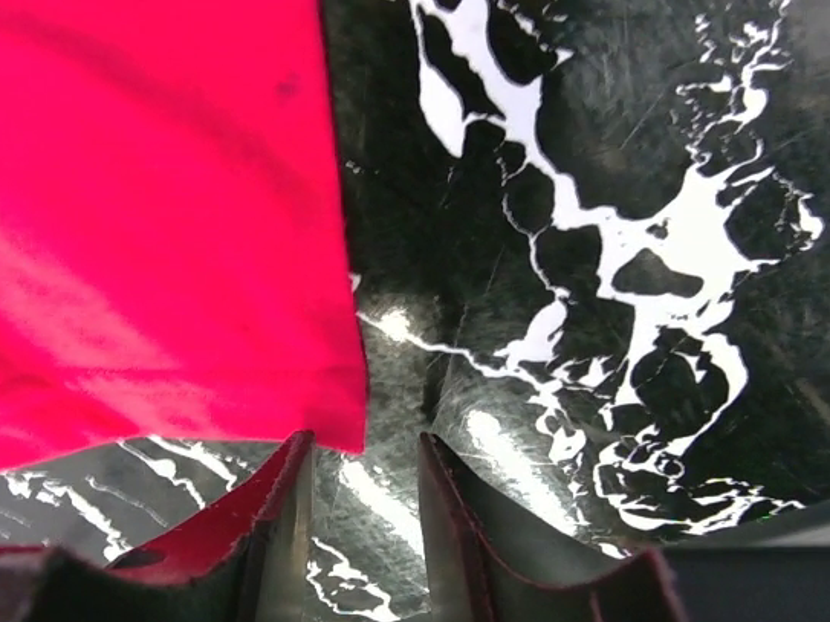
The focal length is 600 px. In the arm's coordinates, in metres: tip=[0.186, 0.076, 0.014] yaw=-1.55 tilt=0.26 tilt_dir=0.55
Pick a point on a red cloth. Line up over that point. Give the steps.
Red cloth: pixel (112, 263)
Where the gripper would land: (367, 430)
Offset right in the image ≈ -0.055 m
Offset up in the image ≈ 0.046 m
Image right, in the arm's axes = (cos(yaw), sin(yaw)) = (cos(-1.55), sin(-1.55)) = (0.021, -1.000)
Image up, in the arm's axes = (-sin(yaw), cos(yaw)) = (1.000, 0.021)
Move = offset right × image right + offset up × image up = -0.055 × (0.021, -1.000) + 0.046 × (1.000, 0.021) = (0.045, 0.056) m
Target = tip + move = (0.186, 0.076) + (0.045, 0.056) = (0.231, 0.132) m
Length of the move = √(0.045² + 0.056²) = 0.072 m
Lined up already (within 0.02 m)? 0.072 ≥ 0.02, so no
